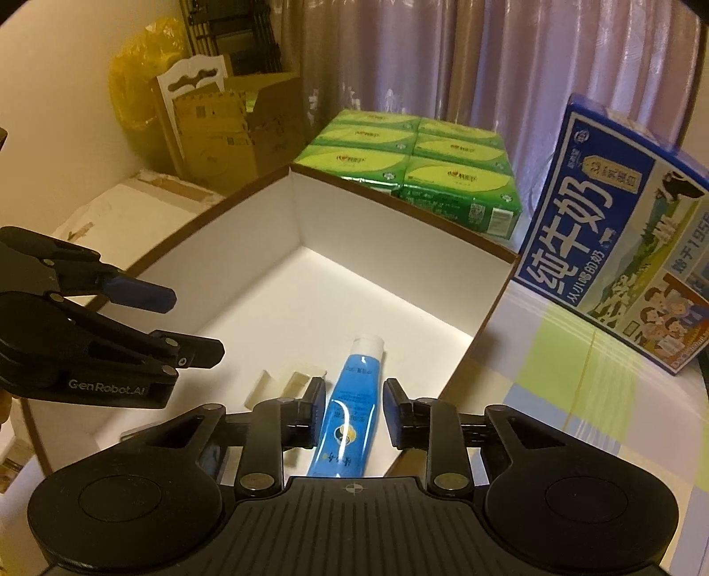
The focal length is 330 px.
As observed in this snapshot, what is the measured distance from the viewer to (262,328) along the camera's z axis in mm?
331

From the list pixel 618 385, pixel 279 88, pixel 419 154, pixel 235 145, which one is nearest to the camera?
pixel 618 385

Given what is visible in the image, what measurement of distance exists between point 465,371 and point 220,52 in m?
1.643

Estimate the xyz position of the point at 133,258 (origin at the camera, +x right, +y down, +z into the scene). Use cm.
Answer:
(-66.2, -14.3, 82.7)

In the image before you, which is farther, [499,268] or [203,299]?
[203,299]

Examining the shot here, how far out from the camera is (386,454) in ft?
0.826

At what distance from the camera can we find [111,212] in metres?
1.009

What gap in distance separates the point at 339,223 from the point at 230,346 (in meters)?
0.169

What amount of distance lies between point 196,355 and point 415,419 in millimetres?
127

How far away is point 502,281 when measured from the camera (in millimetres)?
253

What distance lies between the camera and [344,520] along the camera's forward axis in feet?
0.158

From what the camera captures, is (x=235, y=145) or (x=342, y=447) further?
(x=235, y=145)

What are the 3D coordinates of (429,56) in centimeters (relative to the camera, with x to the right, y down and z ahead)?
(29.5, -98.6, 101.1)

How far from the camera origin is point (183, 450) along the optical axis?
6.3cm

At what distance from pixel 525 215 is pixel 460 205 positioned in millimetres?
74

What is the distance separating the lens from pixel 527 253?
1.096ft

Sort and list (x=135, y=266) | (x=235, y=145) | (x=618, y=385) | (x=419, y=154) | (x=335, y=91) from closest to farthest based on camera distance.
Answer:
(x=135, y=266), (x=618, y=385), (x=419, y=154), (x=235, y=145), (x=335, y=91)

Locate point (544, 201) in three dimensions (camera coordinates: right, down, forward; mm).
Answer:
(190, -105, 280)

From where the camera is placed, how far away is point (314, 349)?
1.039ft

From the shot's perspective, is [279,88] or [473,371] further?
[279,88]

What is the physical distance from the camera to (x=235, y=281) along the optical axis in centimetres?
34.4

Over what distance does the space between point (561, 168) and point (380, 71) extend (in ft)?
4.172

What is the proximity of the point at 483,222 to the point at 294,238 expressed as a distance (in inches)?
8.59
